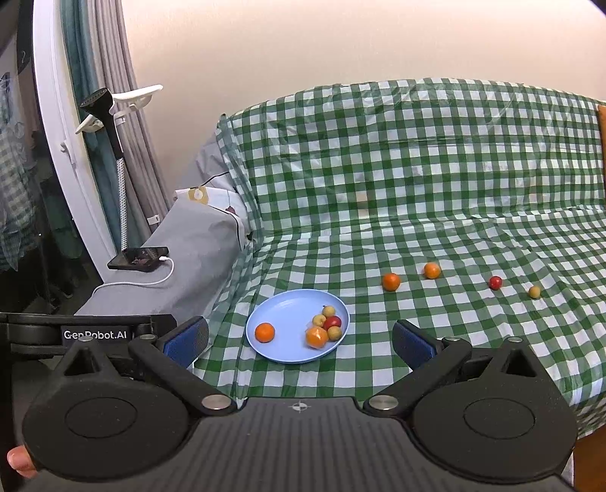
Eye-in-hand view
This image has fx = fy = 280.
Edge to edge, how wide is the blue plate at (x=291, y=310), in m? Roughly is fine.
~0.19 metres
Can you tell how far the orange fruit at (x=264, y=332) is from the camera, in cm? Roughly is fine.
~50 centimetres
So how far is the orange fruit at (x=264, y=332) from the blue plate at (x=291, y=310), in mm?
~91 millimetres
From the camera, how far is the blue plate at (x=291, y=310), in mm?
~575 millimetres
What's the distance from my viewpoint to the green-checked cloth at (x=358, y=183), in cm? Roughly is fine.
~81 centimetres
